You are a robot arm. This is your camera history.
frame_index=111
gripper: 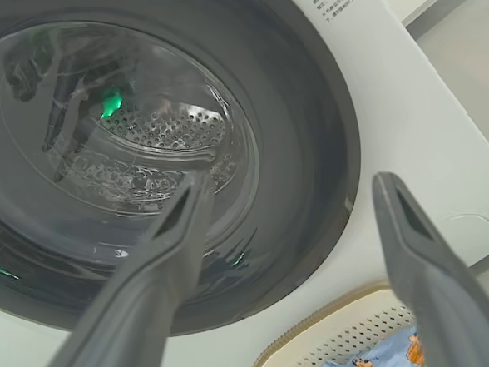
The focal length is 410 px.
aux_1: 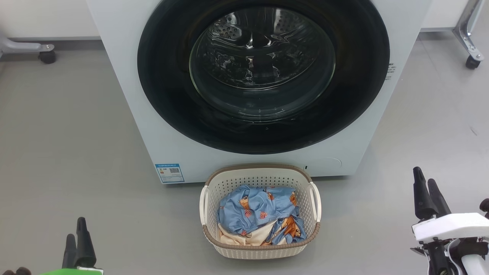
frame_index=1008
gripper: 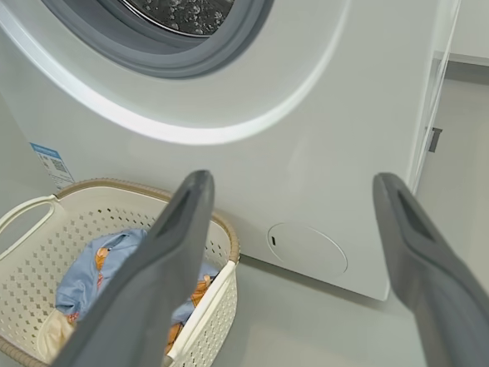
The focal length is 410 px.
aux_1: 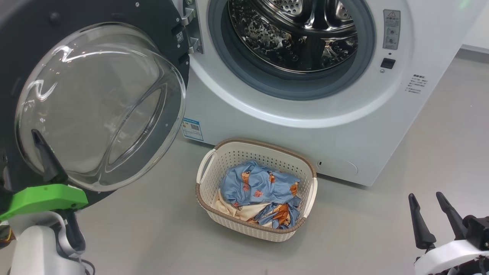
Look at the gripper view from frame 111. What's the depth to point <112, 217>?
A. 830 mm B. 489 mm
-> B
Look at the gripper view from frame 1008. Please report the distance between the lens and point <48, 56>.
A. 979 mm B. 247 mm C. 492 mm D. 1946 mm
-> C
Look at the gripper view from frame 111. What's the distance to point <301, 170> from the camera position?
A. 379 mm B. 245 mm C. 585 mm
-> A
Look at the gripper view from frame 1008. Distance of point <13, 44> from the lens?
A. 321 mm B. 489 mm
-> B
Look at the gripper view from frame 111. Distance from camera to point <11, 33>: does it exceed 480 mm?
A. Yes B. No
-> B
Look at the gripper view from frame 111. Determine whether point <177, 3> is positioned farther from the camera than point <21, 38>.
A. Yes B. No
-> B
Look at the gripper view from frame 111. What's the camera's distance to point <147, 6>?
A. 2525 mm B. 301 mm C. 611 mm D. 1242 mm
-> B
